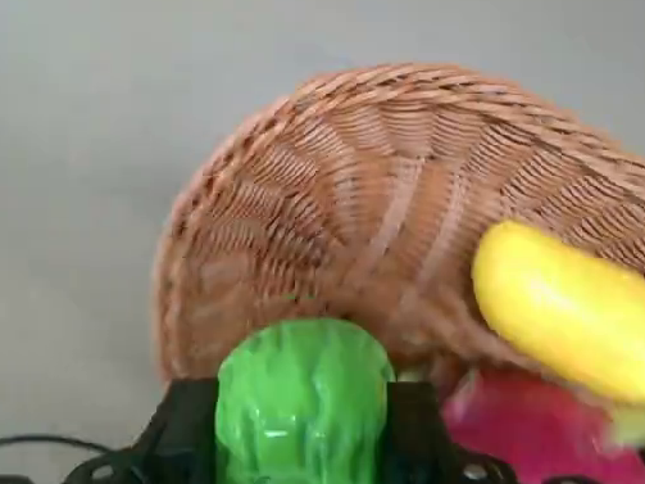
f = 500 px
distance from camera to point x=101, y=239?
31.1 centimetres
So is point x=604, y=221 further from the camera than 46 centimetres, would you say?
no
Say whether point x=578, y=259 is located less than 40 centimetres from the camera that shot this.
yes
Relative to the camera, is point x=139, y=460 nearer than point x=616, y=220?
yes
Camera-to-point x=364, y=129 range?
24.9 centimetres
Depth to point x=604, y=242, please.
26.0 centimetres
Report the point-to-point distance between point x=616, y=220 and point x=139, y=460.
23.9 centimetres
